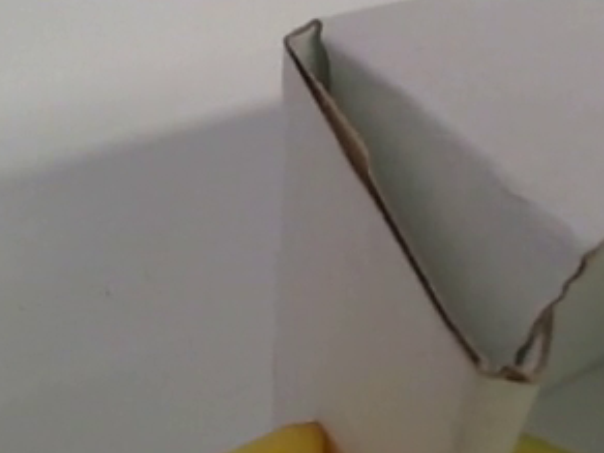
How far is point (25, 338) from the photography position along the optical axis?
15.8 centimetres

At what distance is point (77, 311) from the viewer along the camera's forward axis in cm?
16.3

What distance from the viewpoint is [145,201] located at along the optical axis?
0.592ft

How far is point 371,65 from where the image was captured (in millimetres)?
70

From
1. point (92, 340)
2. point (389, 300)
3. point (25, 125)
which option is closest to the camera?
point (389, 300)

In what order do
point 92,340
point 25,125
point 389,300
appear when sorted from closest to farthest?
point 389,300 < point 92,340 < point 25,125

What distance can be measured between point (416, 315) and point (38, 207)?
0.129m

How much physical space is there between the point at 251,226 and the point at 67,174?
42mm

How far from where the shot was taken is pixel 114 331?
6.37 inches

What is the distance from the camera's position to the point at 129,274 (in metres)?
0.170

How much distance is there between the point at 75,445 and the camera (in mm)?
148

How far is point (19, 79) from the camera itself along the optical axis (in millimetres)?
194

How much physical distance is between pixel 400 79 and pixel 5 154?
13.5cm

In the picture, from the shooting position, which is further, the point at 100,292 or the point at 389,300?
the point at 100,292

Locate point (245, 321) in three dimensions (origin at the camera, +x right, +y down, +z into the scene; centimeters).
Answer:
(-1.1, 1.9, 16.8)

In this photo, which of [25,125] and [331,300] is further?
[25,125]

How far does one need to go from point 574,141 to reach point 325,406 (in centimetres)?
3.9

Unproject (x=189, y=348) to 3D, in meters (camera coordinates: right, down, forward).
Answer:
(-0.022, 0.024, 0.162)

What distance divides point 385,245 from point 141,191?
4.84 inches

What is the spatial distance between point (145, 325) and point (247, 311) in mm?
20

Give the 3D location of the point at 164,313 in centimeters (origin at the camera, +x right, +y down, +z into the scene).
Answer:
(-2.7, 1.7, 16.6)

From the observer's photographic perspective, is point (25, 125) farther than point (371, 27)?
Yes

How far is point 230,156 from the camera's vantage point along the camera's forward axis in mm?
192
